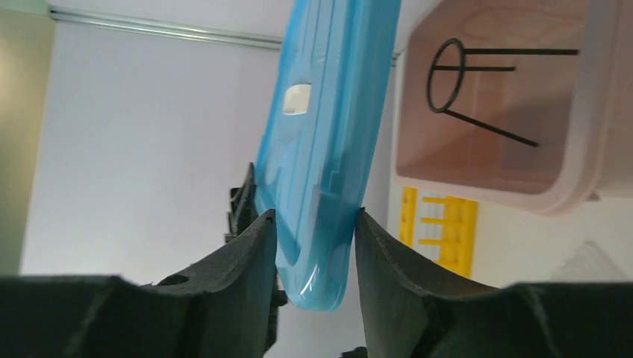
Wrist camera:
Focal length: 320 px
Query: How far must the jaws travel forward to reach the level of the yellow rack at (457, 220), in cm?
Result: 18.3 cm.
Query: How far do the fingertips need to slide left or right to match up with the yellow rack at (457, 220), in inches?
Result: About 8.6 in to the right, I think.
